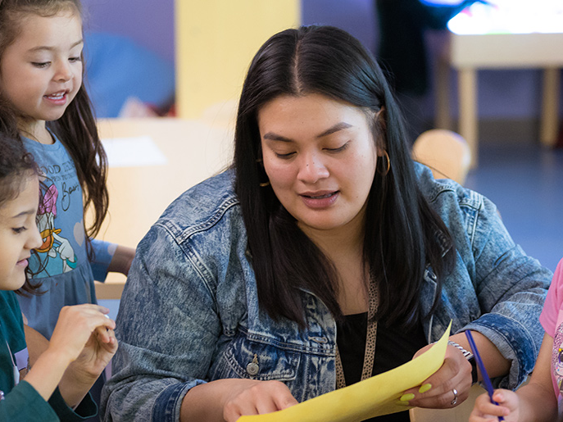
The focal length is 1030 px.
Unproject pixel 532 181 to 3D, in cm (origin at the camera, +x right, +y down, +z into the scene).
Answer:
(122, -14, 500)

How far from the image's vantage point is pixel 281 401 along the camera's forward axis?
3.94ft

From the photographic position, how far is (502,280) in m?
1.53

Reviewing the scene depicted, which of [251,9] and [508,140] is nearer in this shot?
[251,9]

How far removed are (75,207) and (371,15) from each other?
419cm

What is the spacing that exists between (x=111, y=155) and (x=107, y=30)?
3.30 m

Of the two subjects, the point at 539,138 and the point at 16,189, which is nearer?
the point at 16,189

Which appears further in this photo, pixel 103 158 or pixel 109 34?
pixel 109 34

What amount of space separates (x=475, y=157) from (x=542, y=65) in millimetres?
622

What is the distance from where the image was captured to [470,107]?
5252 millimetres

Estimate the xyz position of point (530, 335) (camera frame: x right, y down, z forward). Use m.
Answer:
(0.34, 0.17, 1.41)

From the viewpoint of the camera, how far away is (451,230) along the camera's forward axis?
1539 millimetres

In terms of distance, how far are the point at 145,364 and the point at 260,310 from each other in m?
0.17

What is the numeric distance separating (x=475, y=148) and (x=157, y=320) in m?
4.31

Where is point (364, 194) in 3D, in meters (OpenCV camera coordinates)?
(0.11, -0.02, 1.41)

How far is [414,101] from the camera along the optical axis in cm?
558

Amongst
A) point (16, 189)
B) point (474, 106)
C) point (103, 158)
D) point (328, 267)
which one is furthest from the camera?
point (474, 106)

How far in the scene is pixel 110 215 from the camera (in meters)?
2.06

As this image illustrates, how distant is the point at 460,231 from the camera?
60.4 inches

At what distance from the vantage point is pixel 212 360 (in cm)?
144

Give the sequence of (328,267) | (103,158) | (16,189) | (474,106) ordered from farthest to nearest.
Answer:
(474,106)
(103,158)
(328,267)
(16,189)

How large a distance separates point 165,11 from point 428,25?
147 centimetres

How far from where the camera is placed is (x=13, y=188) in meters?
1.20
